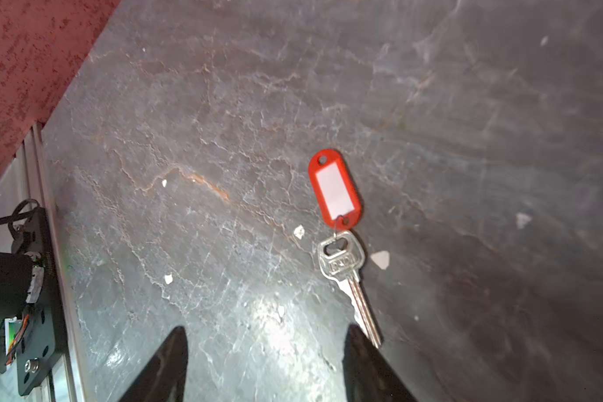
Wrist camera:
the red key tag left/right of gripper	right
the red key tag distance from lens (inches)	6.6
